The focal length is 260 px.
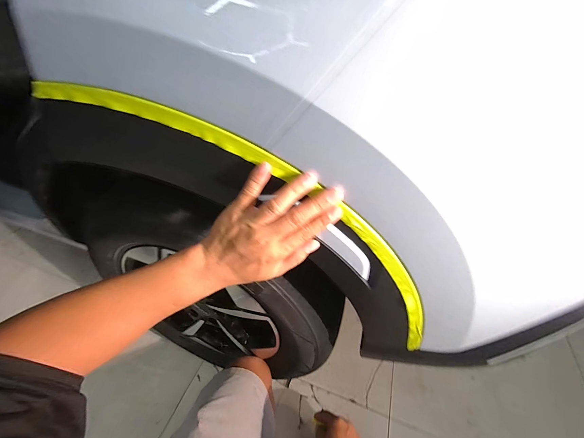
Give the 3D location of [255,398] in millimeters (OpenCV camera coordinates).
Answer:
(-79, 393, 569)

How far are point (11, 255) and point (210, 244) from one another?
4.714ft

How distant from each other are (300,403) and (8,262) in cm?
137.2

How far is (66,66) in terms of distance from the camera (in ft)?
0.934

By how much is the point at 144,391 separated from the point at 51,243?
992 millimetres

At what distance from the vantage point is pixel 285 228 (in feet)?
0.870

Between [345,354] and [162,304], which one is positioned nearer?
[162,304]

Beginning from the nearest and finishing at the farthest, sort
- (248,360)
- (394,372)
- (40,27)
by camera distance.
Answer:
(40,27) → (248,360) → (394,372)

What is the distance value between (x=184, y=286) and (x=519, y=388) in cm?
108.6

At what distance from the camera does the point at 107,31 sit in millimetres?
286

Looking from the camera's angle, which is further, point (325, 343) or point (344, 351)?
point (344, 351)

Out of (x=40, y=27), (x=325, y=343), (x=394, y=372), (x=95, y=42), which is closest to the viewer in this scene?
(x=40, y=27)

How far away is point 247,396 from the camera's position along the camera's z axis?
56.5cm

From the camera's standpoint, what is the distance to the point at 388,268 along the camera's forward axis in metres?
0.312

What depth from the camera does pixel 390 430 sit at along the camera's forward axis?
730 millimetres

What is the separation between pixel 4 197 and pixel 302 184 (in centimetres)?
142.3

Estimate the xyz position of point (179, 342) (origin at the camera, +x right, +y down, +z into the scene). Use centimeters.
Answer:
(-33.0, 36.2, 76.1)

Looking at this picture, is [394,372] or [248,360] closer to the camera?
[248,360]

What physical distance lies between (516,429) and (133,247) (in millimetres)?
1202

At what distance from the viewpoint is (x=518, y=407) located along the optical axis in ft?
2.647

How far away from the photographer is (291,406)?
768 mm

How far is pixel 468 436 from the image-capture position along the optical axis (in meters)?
0.741

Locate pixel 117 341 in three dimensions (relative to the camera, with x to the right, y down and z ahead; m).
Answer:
(-0.181, 0.126, 0.269)
